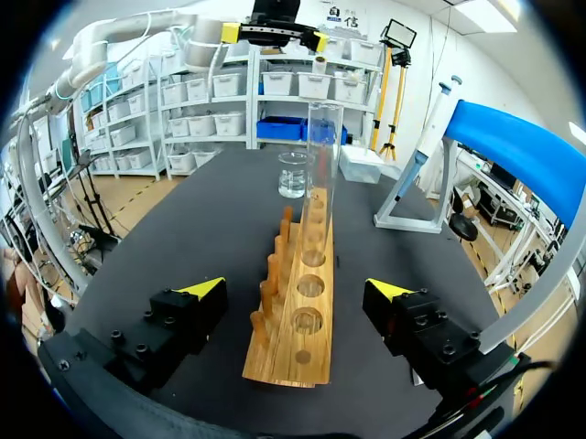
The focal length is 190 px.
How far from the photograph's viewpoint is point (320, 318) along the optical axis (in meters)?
0.120

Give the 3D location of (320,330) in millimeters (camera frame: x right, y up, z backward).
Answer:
(15, -77, -109)

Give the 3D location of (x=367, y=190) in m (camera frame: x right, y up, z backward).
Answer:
(0.182, 0.059, -0.472)

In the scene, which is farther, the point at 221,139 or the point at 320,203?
the point at 221,139

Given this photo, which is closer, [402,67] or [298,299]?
[298,299]

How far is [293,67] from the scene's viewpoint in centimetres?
162.8

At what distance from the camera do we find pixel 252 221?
33.9 centimetres

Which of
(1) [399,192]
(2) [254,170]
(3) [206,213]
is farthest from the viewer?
(2) [254,170]

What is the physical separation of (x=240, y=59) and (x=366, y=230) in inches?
74.03

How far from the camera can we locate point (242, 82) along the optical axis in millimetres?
1604

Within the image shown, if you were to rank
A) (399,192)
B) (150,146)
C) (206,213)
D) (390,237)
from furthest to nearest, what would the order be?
(150,146), (206,213), (390,237), (399,192)

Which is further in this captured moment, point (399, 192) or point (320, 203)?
point (399, 192)

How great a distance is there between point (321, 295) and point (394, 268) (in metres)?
0.188

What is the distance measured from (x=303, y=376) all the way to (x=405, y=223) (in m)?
0.344

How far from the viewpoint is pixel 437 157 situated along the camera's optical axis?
82.69 inches

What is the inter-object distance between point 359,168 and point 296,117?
1837 millimetres

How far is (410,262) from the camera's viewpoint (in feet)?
0.891

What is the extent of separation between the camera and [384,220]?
34.5cm

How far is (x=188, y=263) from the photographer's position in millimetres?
246

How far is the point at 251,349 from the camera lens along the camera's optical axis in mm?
149

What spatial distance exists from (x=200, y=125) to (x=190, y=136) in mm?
197

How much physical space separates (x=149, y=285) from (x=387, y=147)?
2057mm

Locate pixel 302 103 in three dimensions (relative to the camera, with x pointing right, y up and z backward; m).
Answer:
(0.067, 1.279, -1.994)
